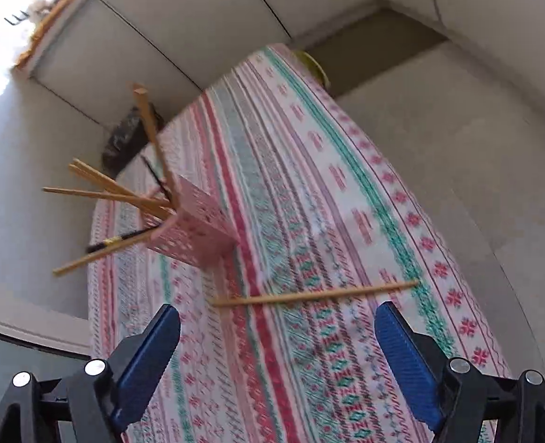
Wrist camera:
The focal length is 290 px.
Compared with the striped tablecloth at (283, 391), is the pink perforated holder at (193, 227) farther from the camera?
yes
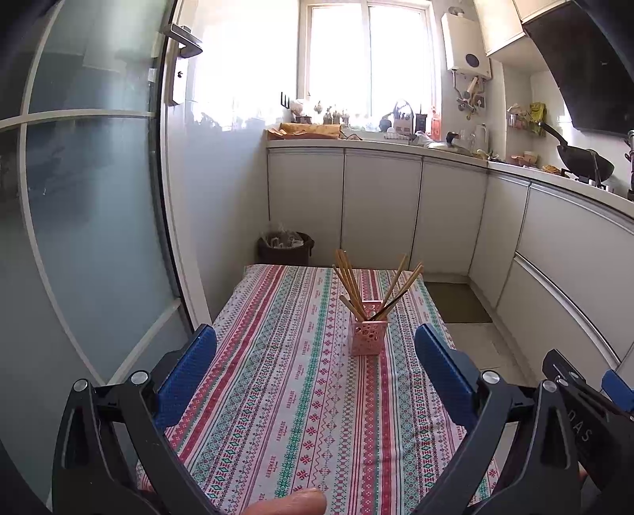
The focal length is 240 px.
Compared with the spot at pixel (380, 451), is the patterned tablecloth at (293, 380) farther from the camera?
yes
